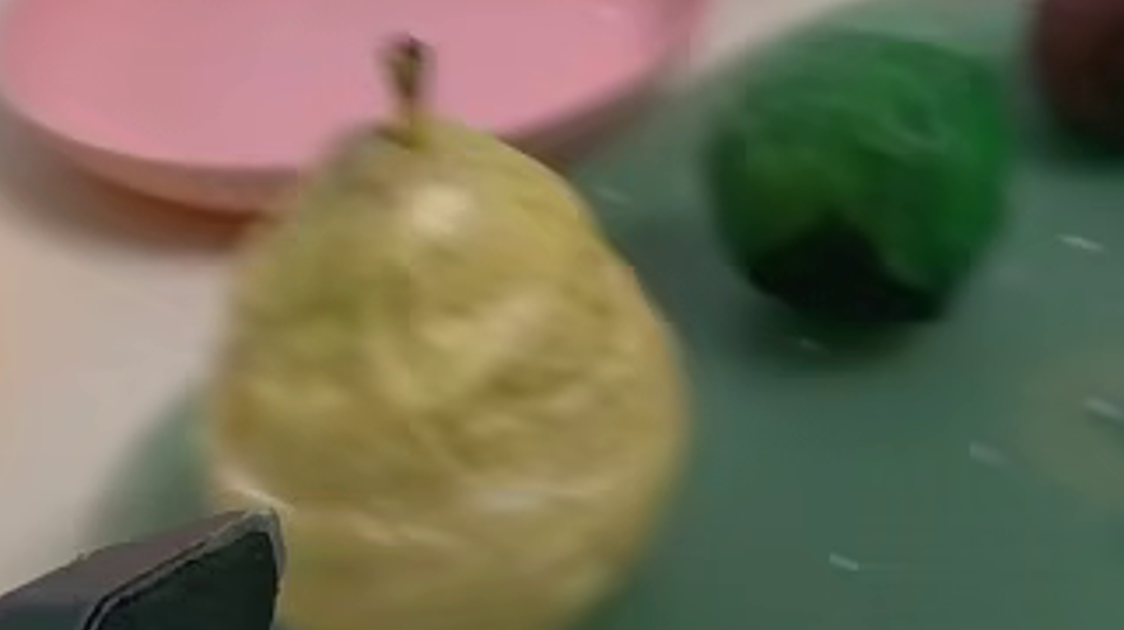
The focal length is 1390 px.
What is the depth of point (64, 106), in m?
0.350
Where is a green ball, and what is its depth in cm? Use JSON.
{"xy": [856, 155], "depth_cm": 25.0}
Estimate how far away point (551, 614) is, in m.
0.197
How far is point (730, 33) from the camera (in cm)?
39.2
